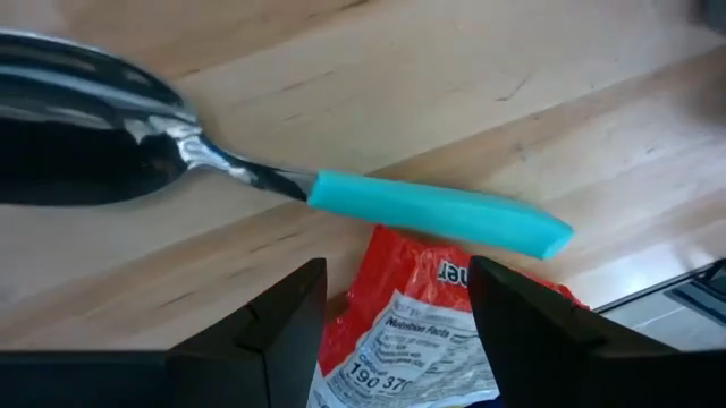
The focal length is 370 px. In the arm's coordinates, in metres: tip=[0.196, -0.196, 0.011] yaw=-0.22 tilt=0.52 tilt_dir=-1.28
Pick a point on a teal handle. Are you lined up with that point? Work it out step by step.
Teal handle: at (478, 217)
Where the gripper would land: (395, 260)
Offset right in the image ~ 0.028 m
Offset up in the image ~ 0.009 m
Image right, in the arm's axes = (cos(yaw), sin(yaw)) = (cos(-0.22), sin(-0.22)) = (0.976, -0.218)
Image up, in the arm's axes = (-sin(yaw), cos(yaw)) = (0.218, 0.976)
Move = offset right * image right + offset up * image up = 0.028 * (0.976, -0.218) + 0.009 * (0.218, 0.976) = (0.029, 0.003) m
New position = tip + move = (0.196, -0.196) + (0.029, 0.003) = (0.225, -0.193) m
Distance to move = sqrt(0.029**2 + 0.003**2) = 0.029 m
Lined up (within 0.02 m)? 0.029 >= 0.02, so no
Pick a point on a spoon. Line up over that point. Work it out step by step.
Spoon: at (104, 137)
Where the gripper would land: (395, 260)
Offset right in the image ~ -0.060 m
Offset up in the image ~ 0.049 m
Image right, in the arm's axes = (cos(yaw), sin(yaw)) = (cos(-0.22), sin(-0.22)) = (0.976, -0.218)
Image up, in the arm's axes = (-sin(yaw), cos(yaw)) = (0.218, 0.976)
Move = offset right * image right + offset up * image up = -0.060 * (0.976, -0.218) + 0.049 * (0.218, 0.976) = (-0.048, 0.061) m
New position = tip + move = (0.196, -0.196) + (-0.048, 0.061) = (0.148, -0.135) m
Distance to move = sqrt((-0.048)**2 + 0.061**2) = 0.078 m
Lined up to begin with (within 0.02 m)? 0.078 >= 0.02, so no
